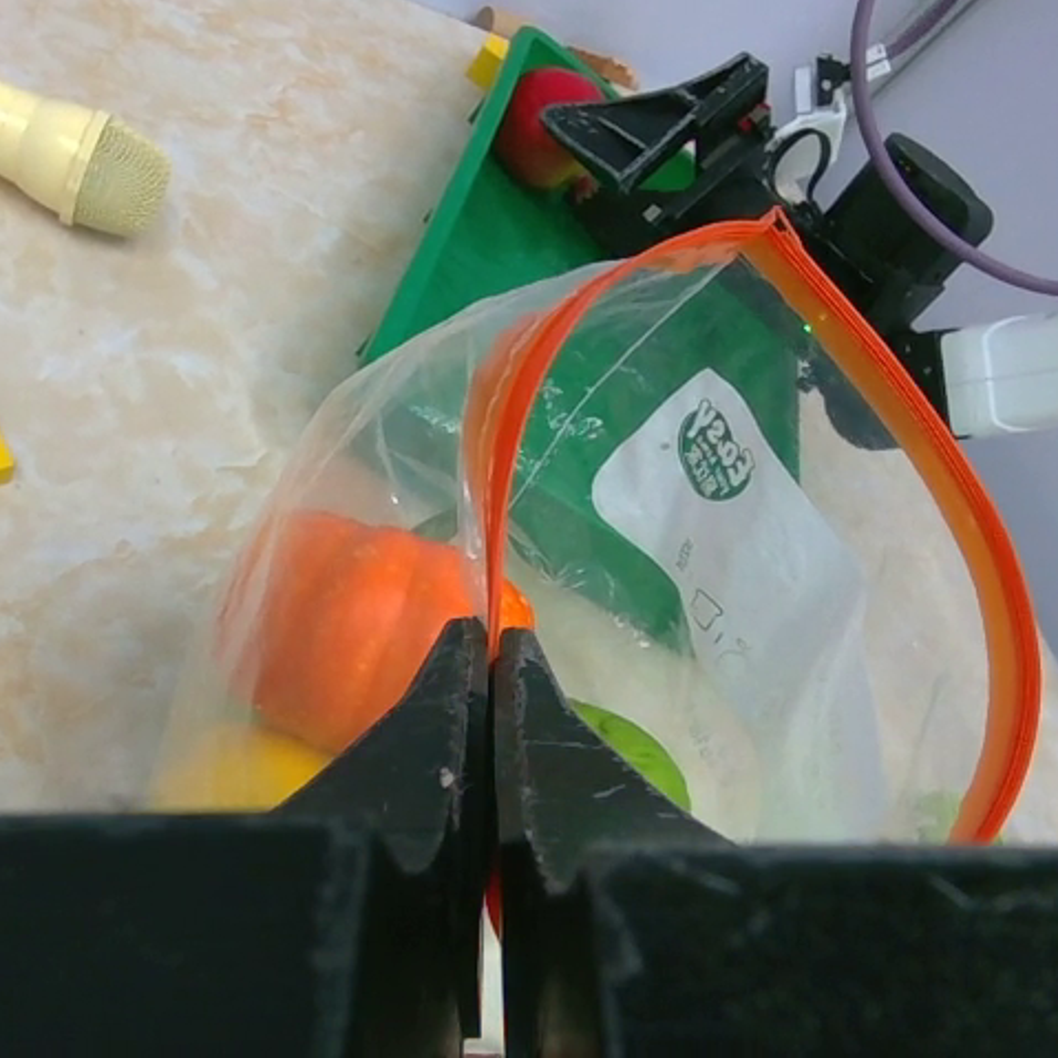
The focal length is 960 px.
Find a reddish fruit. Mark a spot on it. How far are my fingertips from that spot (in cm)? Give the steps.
Where the fingertips would meet: at (488, 652), depth ≈ 14.9 cm
Reddish fruit: at (529, 151), depth ≈ 60.0 cm
Ahead = object depth − fingertip depth = 60.0 − 14.9 = 45.1 cm
Right of the fingertips ≈ 2.6 cm
Down from the fingertips ≈ -25.7 cm
Straight-line distance = √(ahead² + right² + down²) = √(45.1² + 2.6² + (-25.7)²) = 52.0 cm
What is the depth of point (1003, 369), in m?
0.47
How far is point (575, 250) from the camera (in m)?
0.63
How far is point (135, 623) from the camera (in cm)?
34.5
